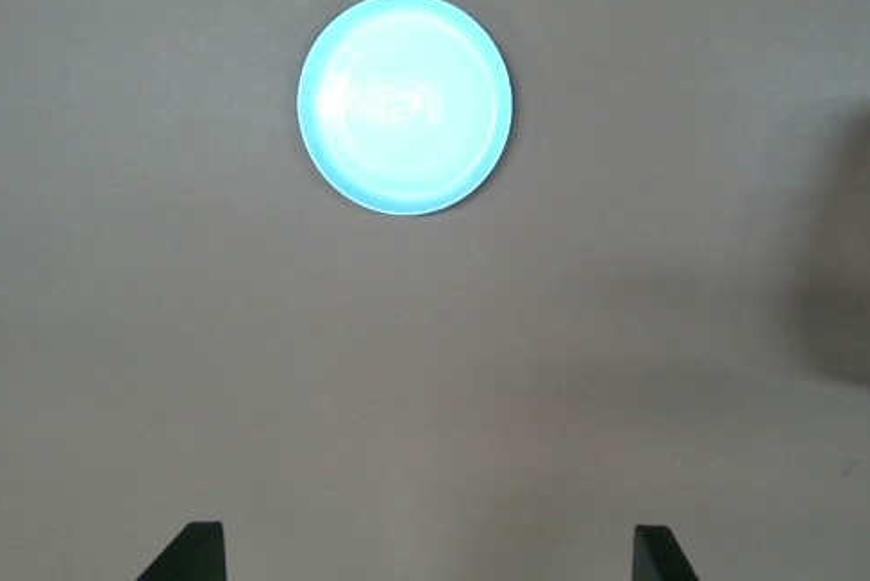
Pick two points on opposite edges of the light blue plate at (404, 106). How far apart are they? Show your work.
Real size ≈ 18.3 cm
Edge pixels: (299, 103), (511, 103)
Size in pixels = 511 − 299 = 212 px
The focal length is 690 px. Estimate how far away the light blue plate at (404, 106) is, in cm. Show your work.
Distance from the camera = focal length × real size ÷ size in pixels = 690 × 18.3 ÷ 212 = 59.6 cm
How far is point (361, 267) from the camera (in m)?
0.64
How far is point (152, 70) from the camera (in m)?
0.61
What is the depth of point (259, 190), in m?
0.63
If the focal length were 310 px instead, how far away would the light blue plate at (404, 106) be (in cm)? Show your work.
Distance from the camera = focal length × real size ÷ size in pixels = 310 × 18.3 ÷ 212 = 26.8 cm
